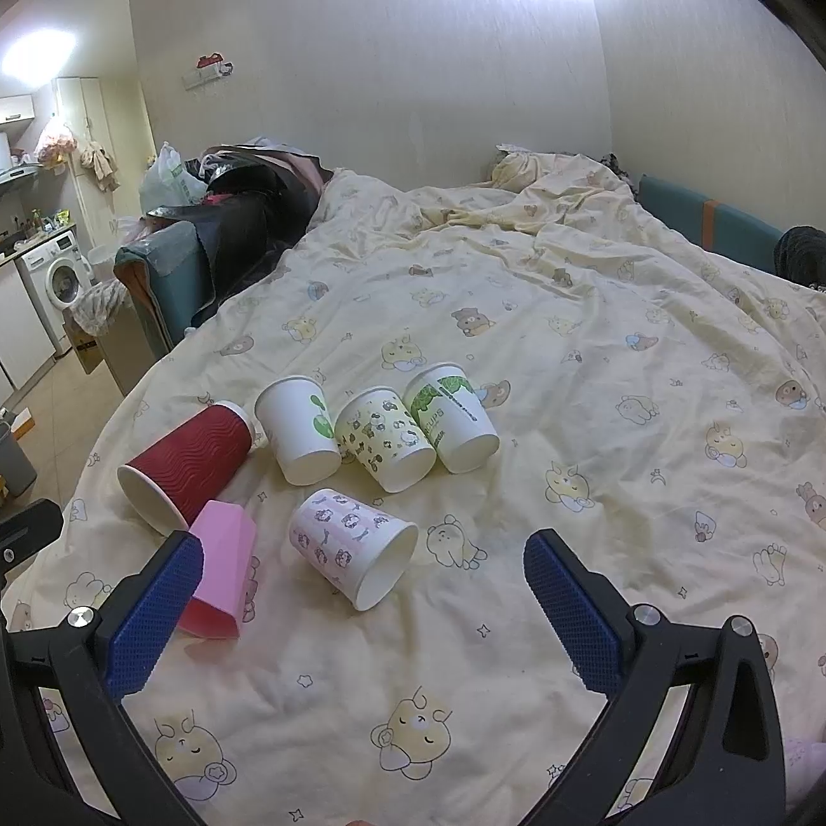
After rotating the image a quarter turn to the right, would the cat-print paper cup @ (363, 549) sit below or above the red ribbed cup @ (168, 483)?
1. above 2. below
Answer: 2
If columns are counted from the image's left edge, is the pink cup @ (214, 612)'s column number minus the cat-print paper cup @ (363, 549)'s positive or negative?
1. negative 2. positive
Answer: 1
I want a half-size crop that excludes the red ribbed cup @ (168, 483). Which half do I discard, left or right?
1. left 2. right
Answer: 1
